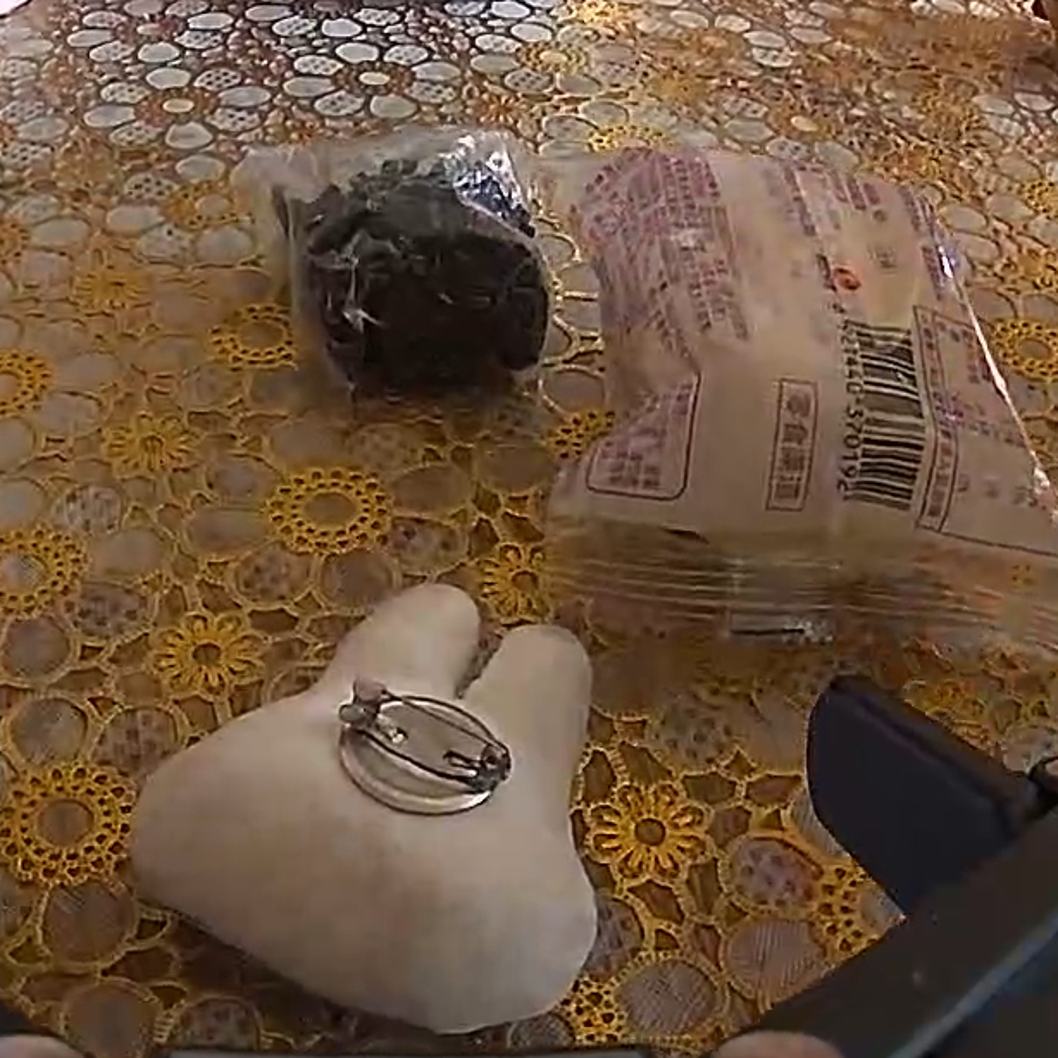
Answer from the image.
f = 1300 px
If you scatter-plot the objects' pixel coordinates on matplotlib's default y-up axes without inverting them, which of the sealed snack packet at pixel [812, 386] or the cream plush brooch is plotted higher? The cream plush brooch
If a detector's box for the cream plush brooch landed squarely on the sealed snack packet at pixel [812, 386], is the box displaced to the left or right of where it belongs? Right
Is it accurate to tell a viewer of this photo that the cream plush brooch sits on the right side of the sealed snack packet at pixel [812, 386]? No
